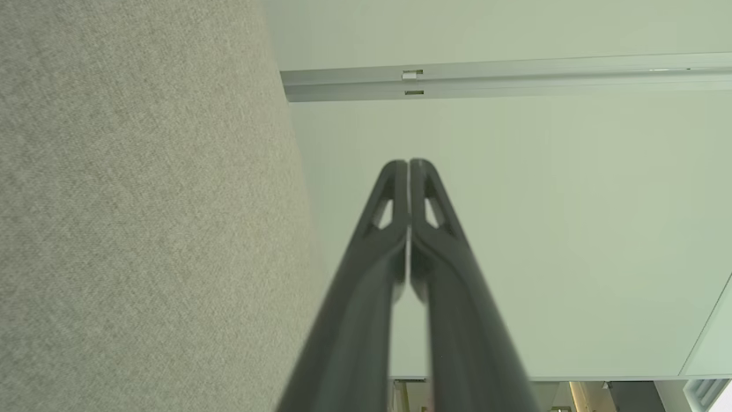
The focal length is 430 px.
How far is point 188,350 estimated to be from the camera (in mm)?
254

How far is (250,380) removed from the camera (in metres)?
0.336

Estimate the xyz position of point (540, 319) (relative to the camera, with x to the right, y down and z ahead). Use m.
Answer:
(0.416, 0.268, 1.036)

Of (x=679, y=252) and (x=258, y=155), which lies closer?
(x=258, y=155)

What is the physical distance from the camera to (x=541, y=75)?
64.6 cm

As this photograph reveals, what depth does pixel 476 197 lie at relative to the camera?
32.66 inches

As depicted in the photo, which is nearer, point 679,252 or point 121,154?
point 121,154

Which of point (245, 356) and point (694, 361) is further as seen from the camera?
point (694, 361)

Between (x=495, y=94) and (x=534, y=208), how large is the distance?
10.42 inches

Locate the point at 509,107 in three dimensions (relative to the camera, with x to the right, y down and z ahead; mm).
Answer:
(242, -164, 697)

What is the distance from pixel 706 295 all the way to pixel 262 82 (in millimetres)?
1063

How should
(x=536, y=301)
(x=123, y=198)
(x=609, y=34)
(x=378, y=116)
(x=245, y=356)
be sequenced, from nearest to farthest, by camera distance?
(x=123, y=198) → (x=245, y=356) → (x=609, y=34) → (x=378, y=116) → (x=536, y=301)

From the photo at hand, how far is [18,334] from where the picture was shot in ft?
0.504

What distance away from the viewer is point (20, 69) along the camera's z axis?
14.5cm

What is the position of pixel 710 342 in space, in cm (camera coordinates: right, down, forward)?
(84.2, 33.7, 102.4)

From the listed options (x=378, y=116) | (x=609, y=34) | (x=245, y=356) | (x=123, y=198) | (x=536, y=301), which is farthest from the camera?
(x=536, y=301)

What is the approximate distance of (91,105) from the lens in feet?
0.580

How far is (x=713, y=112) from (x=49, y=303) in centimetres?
86.6

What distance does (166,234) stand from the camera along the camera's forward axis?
22.9 centimetres

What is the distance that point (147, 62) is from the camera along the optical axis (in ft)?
0.685

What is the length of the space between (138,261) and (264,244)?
147 millimetres

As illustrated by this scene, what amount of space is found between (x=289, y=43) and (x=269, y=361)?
49.7cm

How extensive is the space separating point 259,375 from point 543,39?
0.574m
